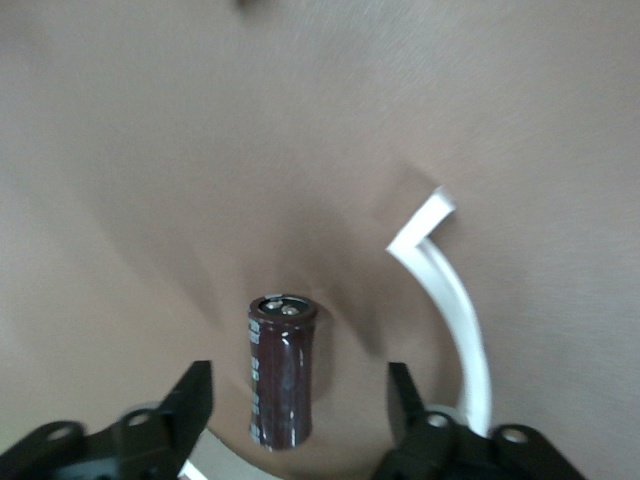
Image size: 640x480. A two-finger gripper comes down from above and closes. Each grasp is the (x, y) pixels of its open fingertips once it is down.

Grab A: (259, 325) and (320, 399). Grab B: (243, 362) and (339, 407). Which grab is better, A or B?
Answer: B

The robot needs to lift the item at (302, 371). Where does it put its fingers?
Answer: [[246, 354], [336, 370]]

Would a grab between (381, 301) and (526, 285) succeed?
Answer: Yes

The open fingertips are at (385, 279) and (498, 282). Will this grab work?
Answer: Yes

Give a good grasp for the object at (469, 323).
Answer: [[409, 310], [502, 297]]

